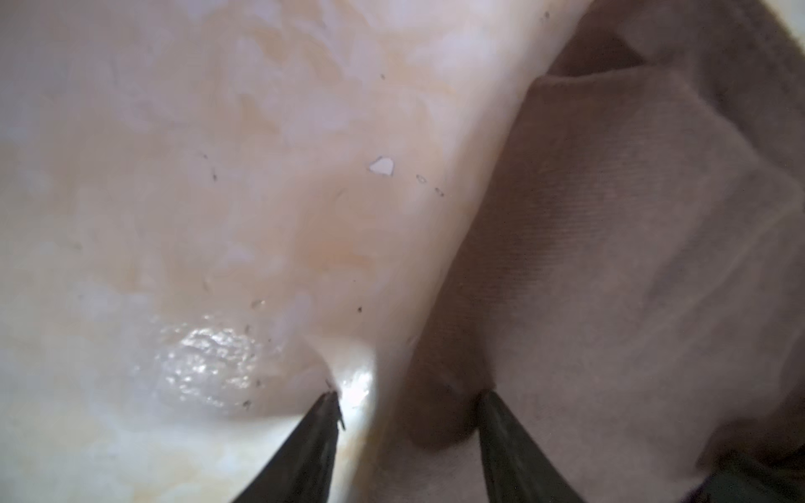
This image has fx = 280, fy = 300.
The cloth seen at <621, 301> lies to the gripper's right.
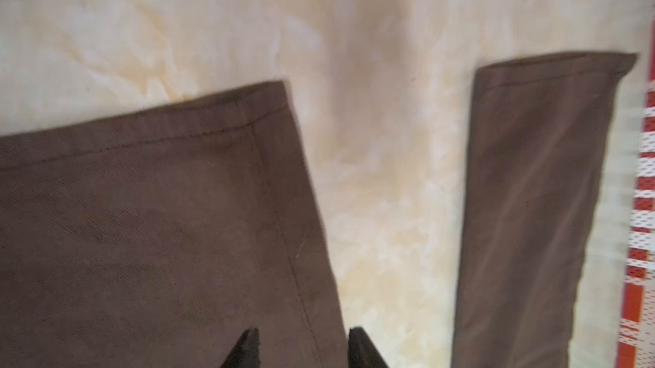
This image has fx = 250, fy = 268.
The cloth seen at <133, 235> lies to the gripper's left.
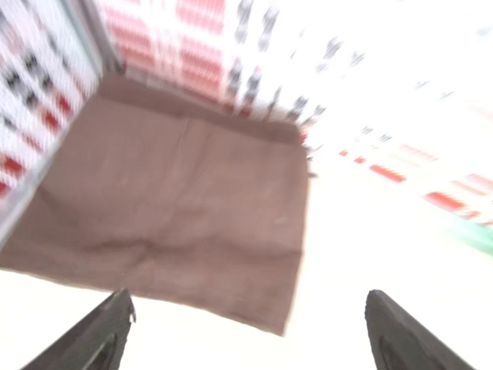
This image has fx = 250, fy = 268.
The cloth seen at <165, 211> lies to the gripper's left.
